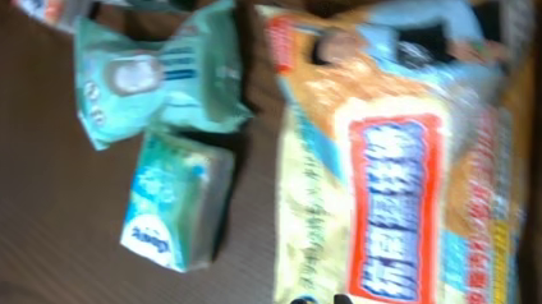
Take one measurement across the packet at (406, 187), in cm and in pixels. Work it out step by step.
Actual span ≈ 11.5 cm
Opposite edges: (278, 187), (526, 187)
Span in pixels = 526 - 278 = 248 px
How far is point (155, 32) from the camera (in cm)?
27.3
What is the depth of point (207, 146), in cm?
23.9
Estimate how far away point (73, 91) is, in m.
0.30
